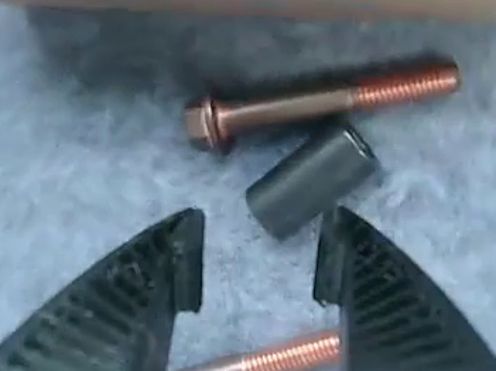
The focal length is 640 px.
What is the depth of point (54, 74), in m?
0.204
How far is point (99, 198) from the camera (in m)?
0.199
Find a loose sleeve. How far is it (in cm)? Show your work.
Location: (310, 179)
Opposite edges: (260, 224), (360, 137)
Apparent size = √((360 − 260)² + (224 − 137)²) = 133 px
Real size ≈ 3.5 cm
Distance from the camera = focal length × real size ÷ apparent size = 640 × 3.5 ÷ 133 = 16.8 cm
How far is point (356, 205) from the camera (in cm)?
17.9
